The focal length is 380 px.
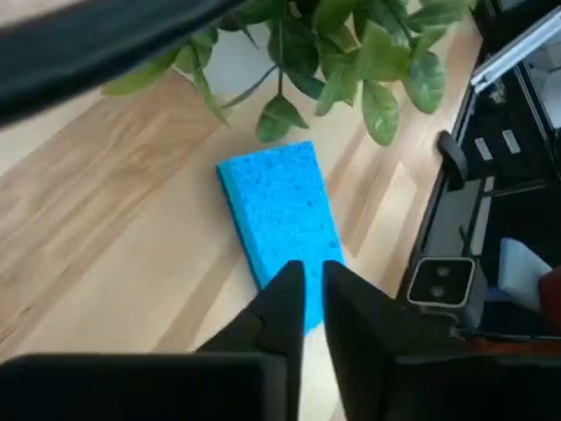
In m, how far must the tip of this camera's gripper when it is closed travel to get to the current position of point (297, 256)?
0.099

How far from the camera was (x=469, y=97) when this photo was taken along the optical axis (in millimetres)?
452

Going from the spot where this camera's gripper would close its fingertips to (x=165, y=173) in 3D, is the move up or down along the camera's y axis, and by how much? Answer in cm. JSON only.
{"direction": "up", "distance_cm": 3.8}

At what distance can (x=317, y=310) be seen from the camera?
21.5 cm

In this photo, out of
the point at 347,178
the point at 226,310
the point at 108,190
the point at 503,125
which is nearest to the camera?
the point at 108,190

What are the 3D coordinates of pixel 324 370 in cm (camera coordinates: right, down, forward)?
(2.7, 9.8, 23.0)

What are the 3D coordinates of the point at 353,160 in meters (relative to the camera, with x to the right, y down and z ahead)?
(0.055, -0.037, 0.285)

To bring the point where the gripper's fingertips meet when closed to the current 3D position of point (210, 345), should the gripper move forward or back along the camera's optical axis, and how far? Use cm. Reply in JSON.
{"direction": "back", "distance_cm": 4.8}

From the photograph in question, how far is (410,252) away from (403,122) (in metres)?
0.116

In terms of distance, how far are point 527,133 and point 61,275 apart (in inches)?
25.38

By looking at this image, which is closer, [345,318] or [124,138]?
[345,318]

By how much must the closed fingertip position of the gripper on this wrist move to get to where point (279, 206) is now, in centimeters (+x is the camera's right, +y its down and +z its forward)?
(-1.0, -2.2, 9.7)

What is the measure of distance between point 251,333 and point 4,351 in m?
0.117

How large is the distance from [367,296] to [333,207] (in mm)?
184

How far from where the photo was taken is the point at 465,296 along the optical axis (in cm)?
25.1

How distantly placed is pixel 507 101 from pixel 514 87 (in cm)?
2.2

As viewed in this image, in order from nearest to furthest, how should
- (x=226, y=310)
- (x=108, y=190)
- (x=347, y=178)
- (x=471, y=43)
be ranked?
(x=108, y=190), (x=226, y=310), (x=347, y=178), (x=471, y=43)

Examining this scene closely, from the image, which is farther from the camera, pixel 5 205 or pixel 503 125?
pixel 503 125

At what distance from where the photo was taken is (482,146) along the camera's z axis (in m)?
0.612

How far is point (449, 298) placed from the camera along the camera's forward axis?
0.841ft

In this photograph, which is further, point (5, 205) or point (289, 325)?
point (5, 205)

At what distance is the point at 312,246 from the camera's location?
0.217 metres

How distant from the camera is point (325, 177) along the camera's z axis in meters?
0.262

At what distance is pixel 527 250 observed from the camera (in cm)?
65.1

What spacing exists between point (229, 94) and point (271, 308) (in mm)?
168

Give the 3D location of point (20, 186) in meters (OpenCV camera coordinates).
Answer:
(-0.098, -0.009, 0.142)

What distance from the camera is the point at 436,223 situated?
350 mm
